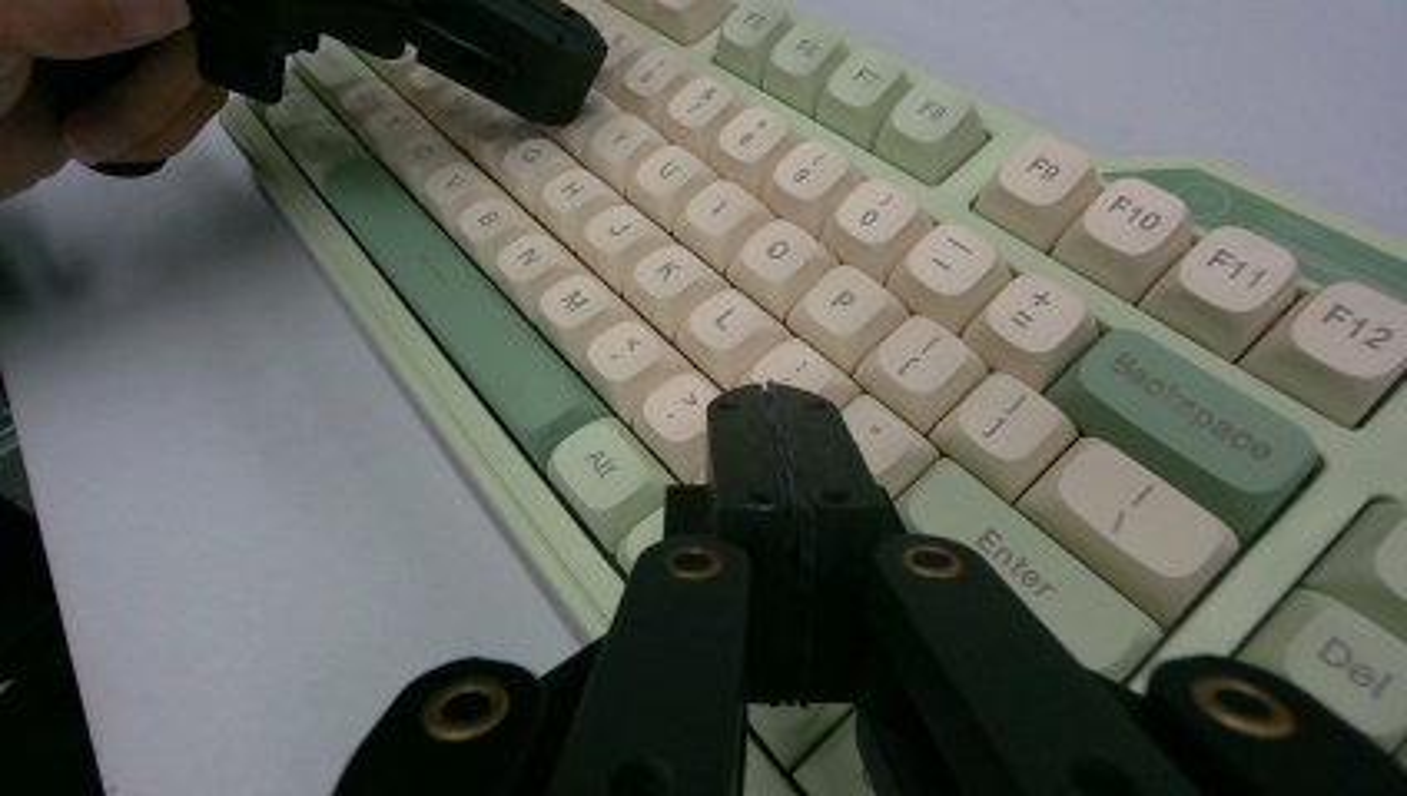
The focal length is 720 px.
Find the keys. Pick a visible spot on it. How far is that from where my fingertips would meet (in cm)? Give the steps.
Where the fingertips would meet: at (759, 439), depth ≈ 11.2 cm
Keys: at (831, 306), depth ≈ 14.1 cm
Forward = object depth − fingertip depth = 14.1 − 11.2 = 2.9 cm
Right of the fingertips ≈ 1.6 cm
Down from the fingertips ≈ -2.4 cm
Distance = √(forward² + right² + down²) = √(2.9² + 1.6² + (-2.4)²) = 4.1 cm
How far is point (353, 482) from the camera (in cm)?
17.6
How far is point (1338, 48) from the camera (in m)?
0.196
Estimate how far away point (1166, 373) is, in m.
0.117
